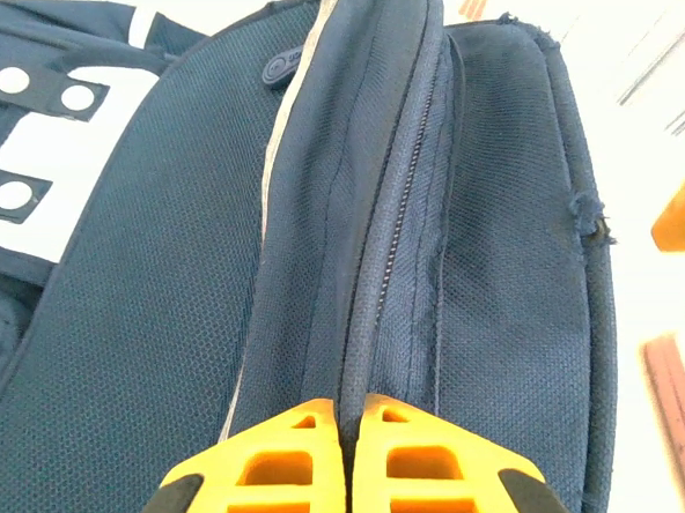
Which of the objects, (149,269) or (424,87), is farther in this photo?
(149,269)

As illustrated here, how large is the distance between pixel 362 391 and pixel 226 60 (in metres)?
0.165

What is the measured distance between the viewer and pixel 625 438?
0.973 ft

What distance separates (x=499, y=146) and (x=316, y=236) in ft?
0.225

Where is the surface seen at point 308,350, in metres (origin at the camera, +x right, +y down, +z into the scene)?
(-0.009, 0.026, 0.125)

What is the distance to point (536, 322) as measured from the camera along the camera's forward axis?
4.86 inches

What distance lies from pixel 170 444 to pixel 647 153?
1.720 feet

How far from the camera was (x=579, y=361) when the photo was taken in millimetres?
117

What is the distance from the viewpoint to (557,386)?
0.380 feet

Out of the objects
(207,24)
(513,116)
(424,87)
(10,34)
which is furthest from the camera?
(207,24)

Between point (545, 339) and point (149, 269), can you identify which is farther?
point (149, 269)

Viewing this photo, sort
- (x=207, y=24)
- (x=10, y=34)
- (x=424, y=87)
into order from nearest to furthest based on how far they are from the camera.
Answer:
(x=424, y=87), (x=10, y=34), (x=207, y=24)

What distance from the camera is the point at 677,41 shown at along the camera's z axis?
1.605ft

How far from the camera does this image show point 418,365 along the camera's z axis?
12.1 centimetres

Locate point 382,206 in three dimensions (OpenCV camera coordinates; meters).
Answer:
(0.008, -0.010, 0.092)

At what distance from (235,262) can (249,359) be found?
0.128ft

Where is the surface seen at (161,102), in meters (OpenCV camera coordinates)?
(-0.079, -0.068, 0.195)

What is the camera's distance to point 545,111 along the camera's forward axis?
146 mm

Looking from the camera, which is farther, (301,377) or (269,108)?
(269,108)

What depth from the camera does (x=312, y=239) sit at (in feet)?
0.447

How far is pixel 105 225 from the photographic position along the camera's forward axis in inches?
6.90

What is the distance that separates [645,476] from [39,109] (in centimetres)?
41.7
